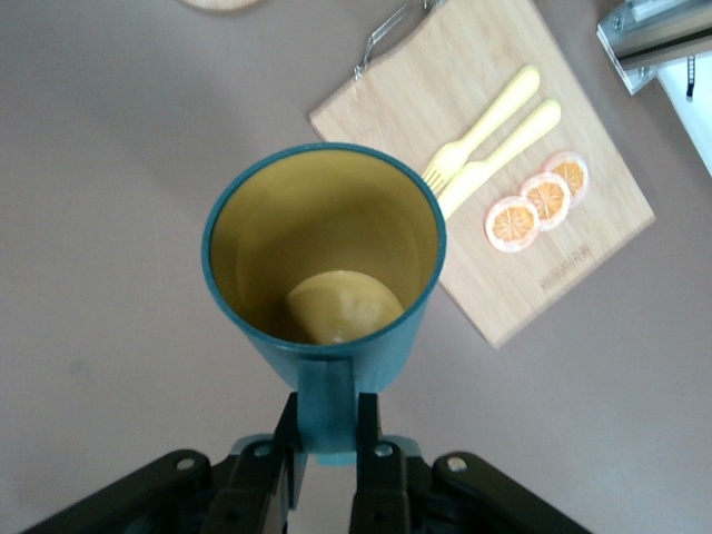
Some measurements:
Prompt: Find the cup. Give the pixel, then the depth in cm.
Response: x=323, y=250, 20.5 centimeters

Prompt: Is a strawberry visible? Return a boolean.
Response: false

